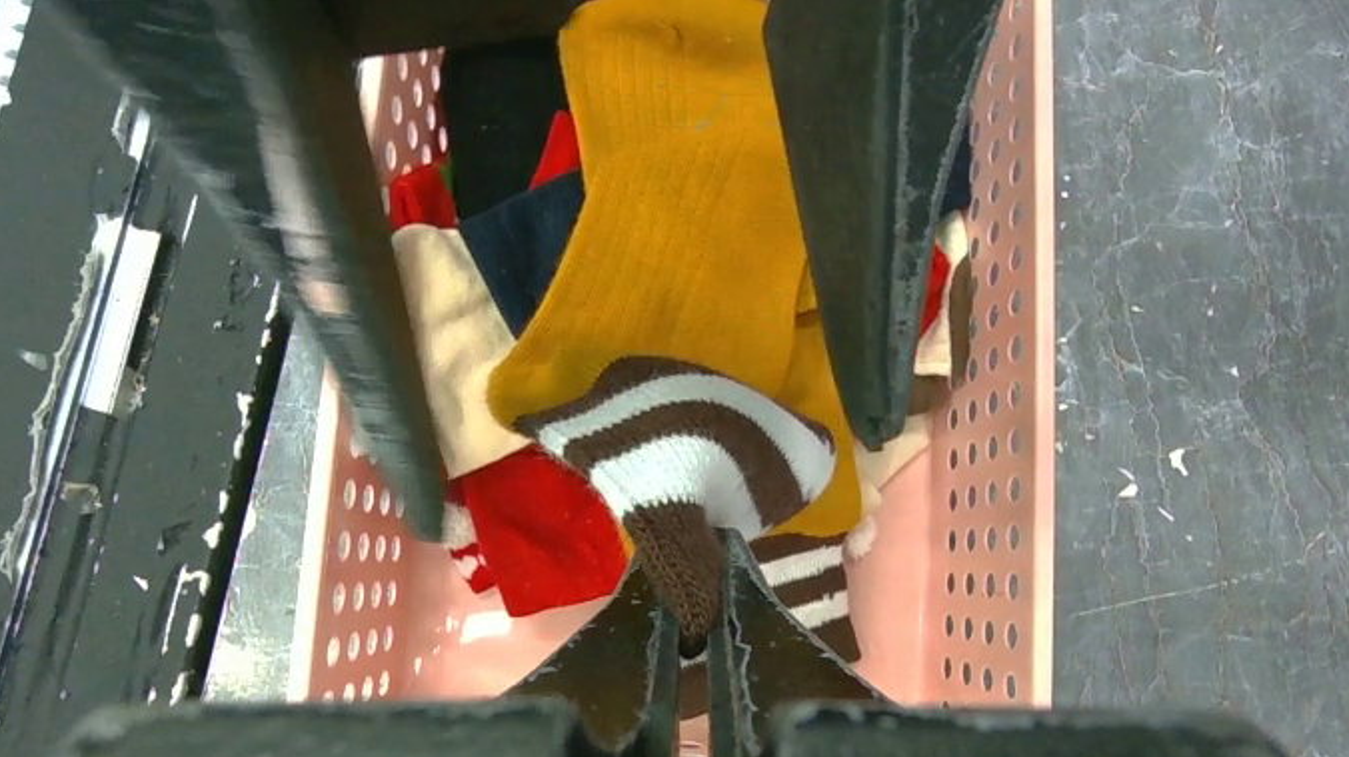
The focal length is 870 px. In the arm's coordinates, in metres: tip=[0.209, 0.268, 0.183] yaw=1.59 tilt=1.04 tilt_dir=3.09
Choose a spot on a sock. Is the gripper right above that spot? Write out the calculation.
Sock: pixel (702, 460)
Where the gripper would land: (650, 563)
Offset right in the picture ≈ -0.003 m
Offset up in the picture ≈ 0.010 m
Picture right, in the arm's axes = (cos(yaw), sin(yaw)) = (cos(1.59), sin(1.59)) = (-0.019, 1.000)
Picture up, in the arm's axes = (-sin(yaw), cos(yaw)) = (-1.000, -0.019)
Move = offset right × picture right + offset up × picture up = -0.003 × (-0.019, 1.000) + 0.010 × (-1.000, -0.019) = (-0.010, -0.003) m
Goal = tip + move = (0.209, 0.268) + (-0.010, -0.003) = (0.199, 0.265) m
Distance to move = √((-0.010)² + (-0.003)²) = 0.010 m
Lined up (within 0.02 m)? 0.010 < 0.02, so yes
